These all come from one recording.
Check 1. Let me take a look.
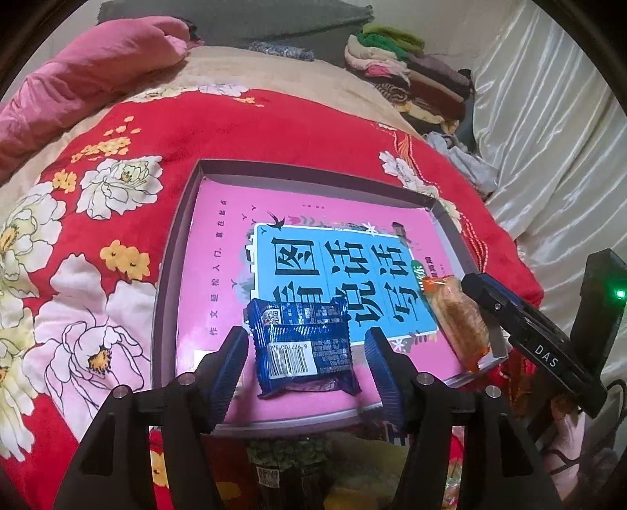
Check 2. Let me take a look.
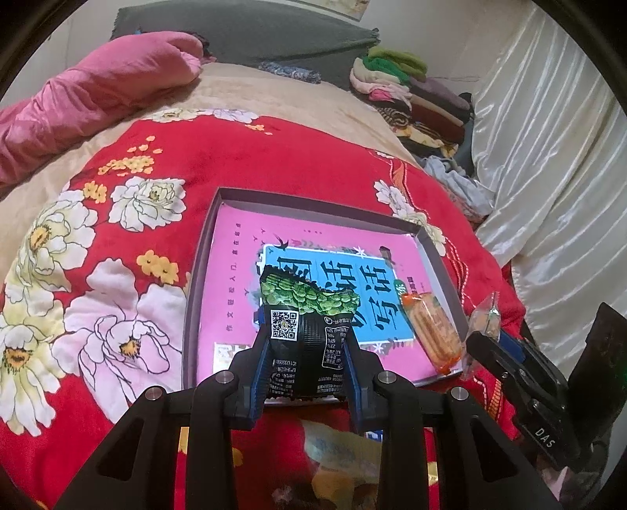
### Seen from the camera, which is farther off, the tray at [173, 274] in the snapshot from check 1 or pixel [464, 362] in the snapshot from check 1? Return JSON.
{"result": "pixel [464, 362] in the snapshot from check 1"}

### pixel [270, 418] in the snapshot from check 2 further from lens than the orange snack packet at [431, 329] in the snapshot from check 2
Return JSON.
{"result": false}

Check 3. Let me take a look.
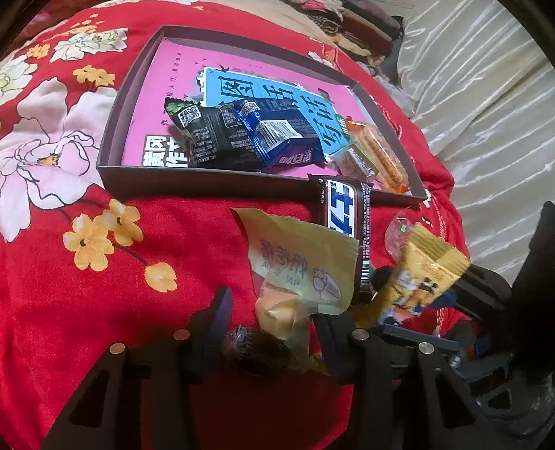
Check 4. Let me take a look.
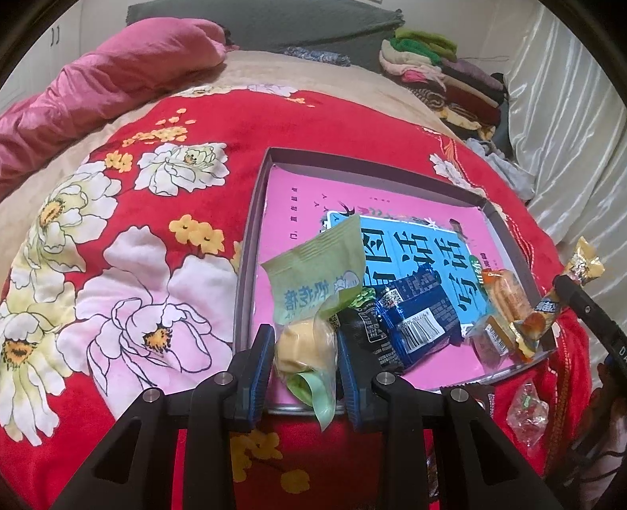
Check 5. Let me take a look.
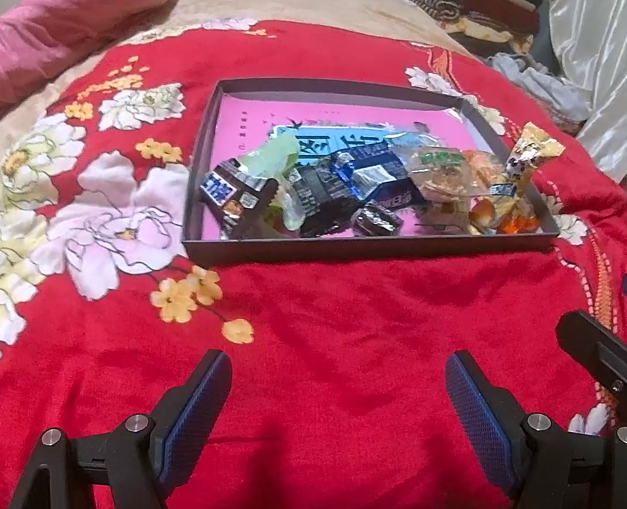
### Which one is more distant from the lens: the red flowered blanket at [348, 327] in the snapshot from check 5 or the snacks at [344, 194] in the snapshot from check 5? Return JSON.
{"result": "snacks"}

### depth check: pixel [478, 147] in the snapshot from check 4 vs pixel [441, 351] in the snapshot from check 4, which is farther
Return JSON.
{"result": "pixel [478, 147] in the snapshot from check 4"}

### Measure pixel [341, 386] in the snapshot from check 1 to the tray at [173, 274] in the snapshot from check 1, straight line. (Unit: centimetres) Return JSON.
{"result_cm": 13.9}

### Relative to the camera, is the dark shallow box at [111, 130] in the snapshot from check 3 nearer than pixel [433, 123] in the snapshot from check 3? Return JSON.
{"result": true}

